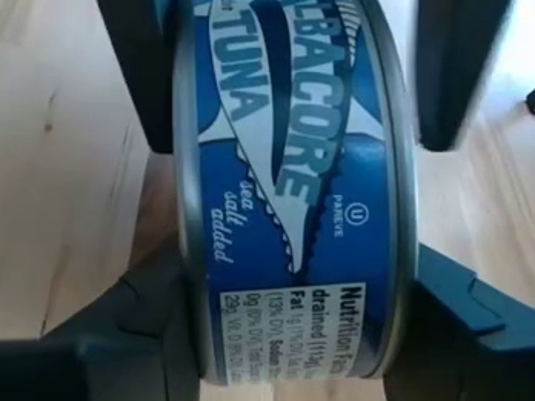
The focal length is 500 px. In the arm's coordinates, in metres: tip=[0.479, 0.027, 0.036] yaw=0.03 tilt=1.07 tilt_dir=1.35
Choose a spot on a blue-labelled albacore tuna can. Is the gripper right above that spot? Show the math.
Blue-labelled albacore tuna can: at (288, 166)
Where the gripper would land: (222, 302)
Error right in the image ~ -0.020 m (measured in the arm's xy plane; from this camera angle, the point appears right of the landing spot)
Error up in the image ~ -0.011 m (measured in the arm's xy plane; from this camera angle, the point appears above the landing spot)
Image right, in the arm's axes = (cos(yaw), sin(yaw)) = (cos(0.03), sin(0.03)) = (1.000, 0.030)
Image up, in the arm's axes = (-sin(yaw), cos(yaw)) = (-0.030, 1.000)
Move = error right * image right + error up * image up = -0.020 * (1.000, 0.030) + (-0.011) * (-0.030, 1.000) = (-0.020, -0.012) m
Goal = tip + move = (0.479, 0.027) + (-0.020, -0.012) = (0.459, 0.015) m
Distance to move = sqrt((-0.020)**2 + (-0.012)**2) = 0.023 m
Lined up (within 0.02 m)? 0.023 >= 0.02, so no
